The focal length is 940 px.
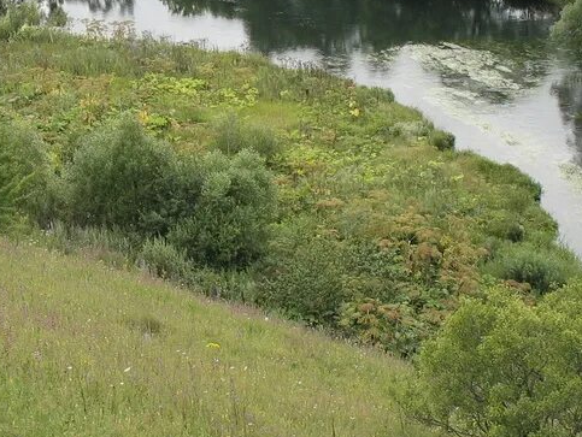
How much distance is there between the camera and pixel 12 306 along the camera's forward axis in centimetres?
1220

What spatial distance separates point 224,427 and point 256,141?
2047 cm

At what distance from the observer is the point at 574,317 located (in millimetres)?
10723

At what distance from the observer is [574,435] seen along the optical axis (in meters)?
10.5

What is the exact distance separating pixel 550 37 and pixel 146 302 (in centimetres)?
3330

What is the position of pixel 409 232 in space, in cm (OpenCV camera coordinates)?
(288, 32, 2392)

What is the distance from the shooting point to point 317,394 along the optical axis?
484 inches

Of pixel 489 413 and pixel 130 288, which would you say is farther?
pixel 130 288

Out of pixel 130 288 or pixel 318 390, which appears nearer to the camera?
pixel 318 390

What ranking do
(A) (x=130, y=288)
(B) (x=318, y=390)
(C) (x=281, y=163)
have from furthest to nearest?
(C) (x=281, y=163), (A) (x=130, y=288), (B) (x=318, y=390)

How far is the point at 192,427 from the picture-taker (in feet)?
30.6

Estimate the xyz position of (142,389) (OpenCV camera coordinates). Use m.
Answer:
(-1.56, 1.78, 9.98)

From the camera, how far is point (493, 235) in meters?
25.1

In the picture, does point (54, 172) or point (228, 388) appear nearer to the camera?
point (228, 388)

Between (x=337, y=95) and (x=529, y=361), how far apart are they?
25.5 meters

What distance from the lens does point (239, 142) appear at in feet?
96.2

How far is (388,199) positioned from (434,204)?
1.22 m

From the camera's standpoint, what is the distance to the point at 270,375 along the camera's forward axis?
12603 millimetres

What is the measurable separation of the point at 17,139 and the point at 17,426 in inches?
611

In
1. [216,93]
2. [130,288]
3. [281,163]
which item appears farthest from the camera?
[216,93]

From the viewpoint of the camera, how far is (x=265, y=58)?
40669 millimetres

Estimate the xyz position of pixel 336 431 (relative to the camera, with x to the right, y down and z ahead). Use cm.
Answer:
(48, 233, 1078)

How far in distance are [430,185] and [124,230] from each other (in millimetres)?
9805
